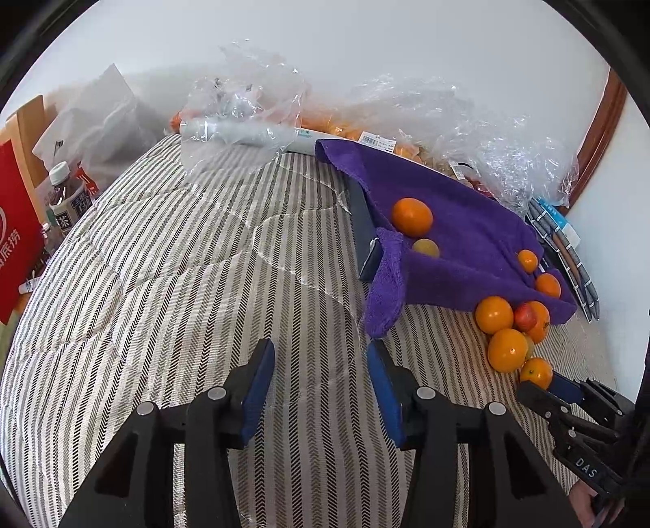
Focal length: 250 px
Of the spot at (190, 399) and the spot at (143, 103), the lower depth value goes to the spot at (190, 399).
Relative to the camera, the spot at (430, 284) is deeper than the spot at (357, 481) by 7.1 cm.
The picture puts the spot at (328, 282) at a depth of 16.7 cm.
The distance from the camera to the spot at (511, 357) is 13.2 cm.
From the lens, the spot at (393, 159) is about 28.3 cm away.
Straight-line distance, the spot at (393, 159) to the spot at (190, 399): 32.4 cm.
